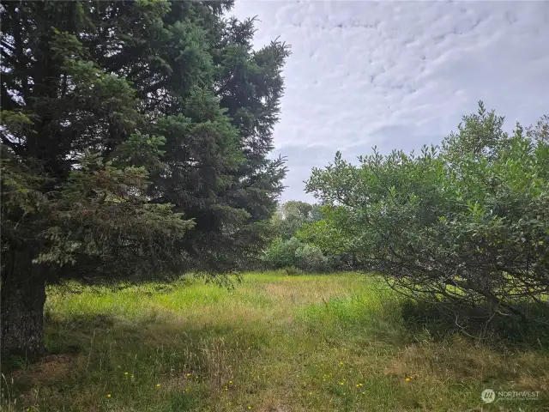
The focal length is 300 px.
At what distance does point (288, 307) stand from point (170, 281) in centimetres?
358

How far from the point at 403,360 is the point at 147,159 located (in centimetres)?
487

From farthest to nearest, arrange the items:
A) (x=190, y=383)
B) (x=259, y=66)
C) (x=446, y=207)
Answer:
(x=259, y=66) > (x=446, y=207) > (x=190, y=383)

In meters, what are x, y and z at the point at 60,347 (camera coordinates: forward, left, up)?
(5.07, 3.64, -2.40)

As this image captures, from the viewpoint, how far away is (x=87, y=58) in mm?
4453

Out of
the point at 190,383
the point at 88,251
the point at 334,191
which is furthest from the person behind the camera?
the point at 334,191

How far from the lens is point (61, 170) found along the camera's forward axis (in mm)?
4602

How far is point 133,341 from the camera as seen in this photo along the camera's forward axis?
5.62 m

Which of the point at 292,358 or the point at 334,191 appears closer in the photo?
the point at 292,358

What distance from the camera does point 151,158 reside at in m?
4.08

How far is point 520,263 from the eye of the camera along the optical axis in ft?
14.5

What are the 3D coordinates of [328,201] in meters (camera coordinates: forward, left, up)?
(6.45, -1.16, 0.10)

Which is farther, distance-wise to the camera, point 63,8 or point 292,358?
point 292,358

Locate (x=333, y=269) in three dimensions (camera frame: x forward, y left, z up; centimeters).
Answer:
(1998, -394, -423)

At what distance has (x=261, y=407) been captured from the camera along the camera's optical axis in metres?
3.68

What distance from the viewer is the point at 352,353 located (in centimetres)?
520

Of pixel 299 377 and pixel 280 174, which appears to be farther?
pixel 280 174

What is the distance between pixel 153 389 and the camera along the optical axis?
397 centimetres

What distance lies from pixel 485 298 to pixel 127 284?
22.7 feet

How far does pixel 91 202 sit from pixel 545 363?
6243 mm

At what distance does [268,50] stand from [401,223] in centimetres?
547

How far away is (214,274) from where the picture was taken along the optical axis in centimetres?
619

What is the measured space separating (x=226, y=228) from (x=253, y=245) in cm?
69
